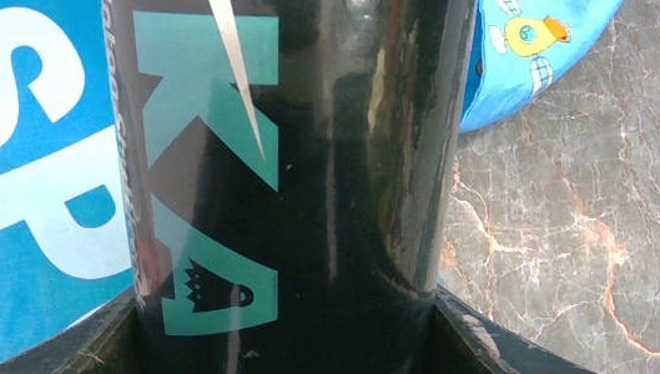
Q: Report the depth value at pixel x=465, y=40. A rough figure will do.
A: 9 centimeters
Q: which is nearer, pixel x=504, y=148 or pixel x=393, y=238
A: pixel x=393, y=238
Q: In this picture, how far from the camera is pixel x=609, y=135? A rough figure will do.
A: 32 centimeters
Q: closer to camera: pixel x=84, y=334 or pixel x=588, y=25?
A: pixel x=84, y=334
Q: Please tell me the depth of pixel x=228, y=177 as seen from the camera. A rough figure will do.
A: 8 centimeters
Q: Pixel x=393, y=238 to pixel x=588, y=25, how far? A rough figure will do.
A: 26 centimeters
